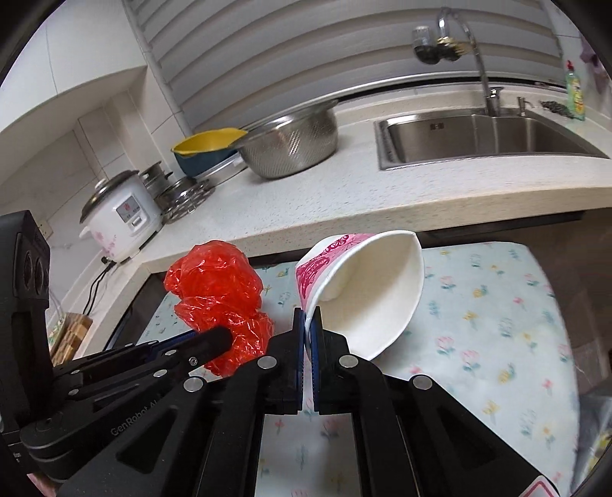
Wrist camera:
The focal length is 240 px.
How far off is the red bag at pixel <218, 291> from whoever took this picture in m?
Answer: 0.158
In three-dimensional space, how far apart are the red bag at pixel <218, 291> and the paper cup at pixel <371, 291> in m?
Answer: 0.108
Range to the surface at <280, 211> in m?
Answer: 0.366
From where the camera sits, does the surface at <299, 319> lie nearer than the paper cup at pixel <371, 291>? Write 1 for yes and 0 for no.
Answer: 1
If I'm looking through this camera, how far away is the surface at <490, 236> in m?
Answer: 0.242
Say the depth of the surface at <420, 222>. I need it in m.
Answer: 0.263
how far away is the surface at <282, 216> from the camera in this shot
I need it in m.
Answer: 0.348
